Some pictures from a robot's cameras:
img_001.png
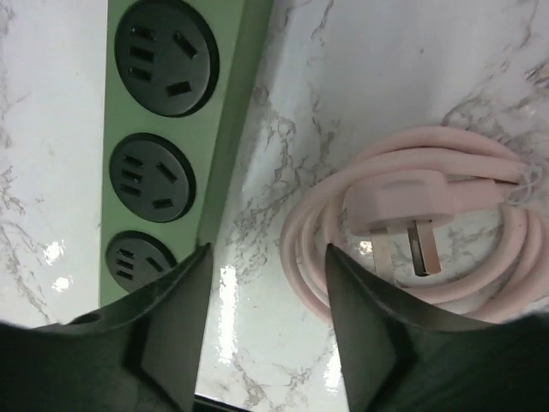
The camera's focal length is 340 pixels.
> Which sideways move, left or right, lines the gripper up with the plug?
right
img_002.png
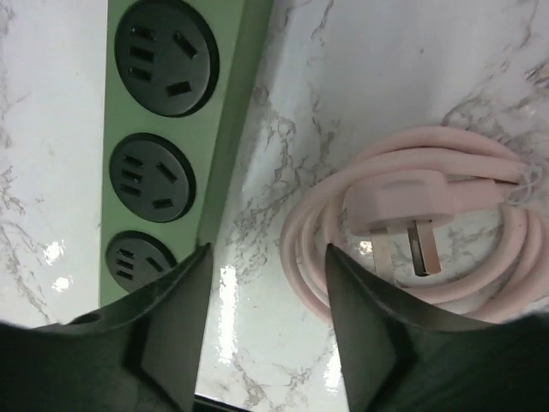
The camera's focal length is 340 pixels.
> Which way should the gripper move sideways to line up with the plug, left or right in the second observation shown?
right
